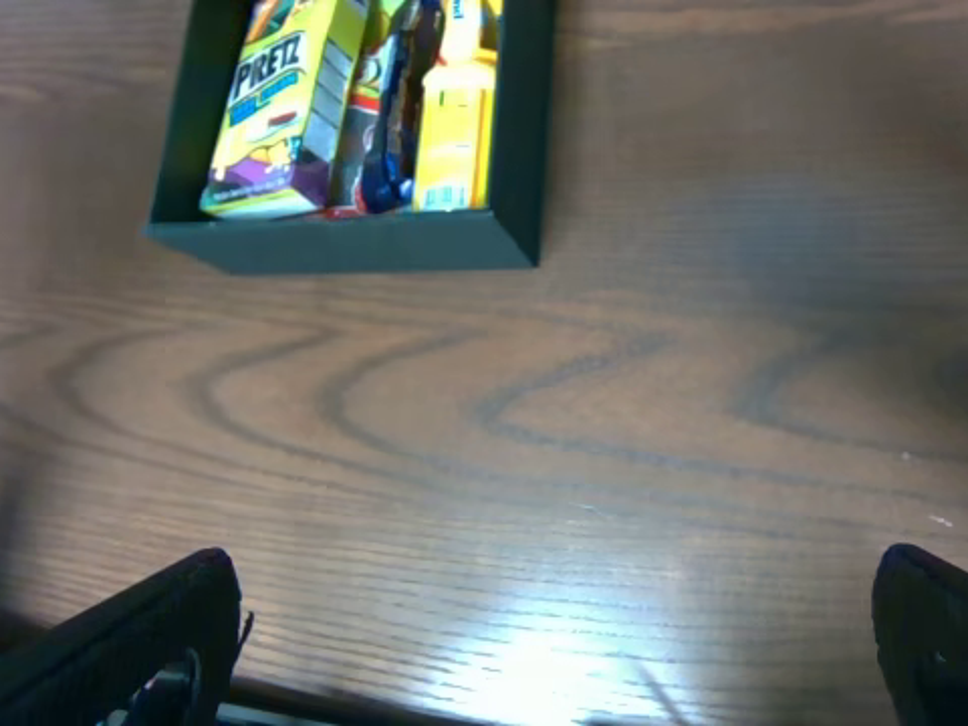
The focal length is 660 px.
- What distance lies between the box at (478, 238) and the tips of the gripper? Tell me briefly.
- The box at (478, 238) sits 264 mm from the gripper's fingertips.
